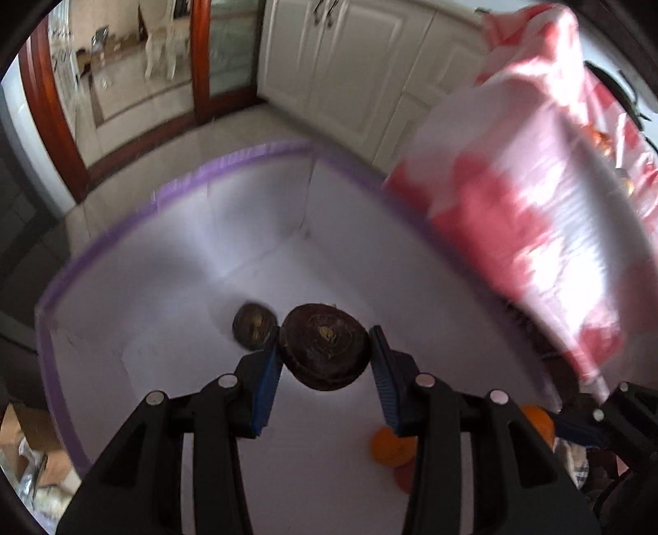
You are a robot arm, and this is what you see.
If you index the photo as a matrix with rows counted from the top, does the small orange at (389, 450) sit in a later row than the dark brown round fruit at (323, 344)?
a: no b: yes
b: yes
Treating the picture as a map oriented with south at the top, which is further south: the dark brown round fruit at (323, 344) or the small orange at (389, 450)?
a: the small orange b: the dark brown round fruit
b: the dark brown round fruit
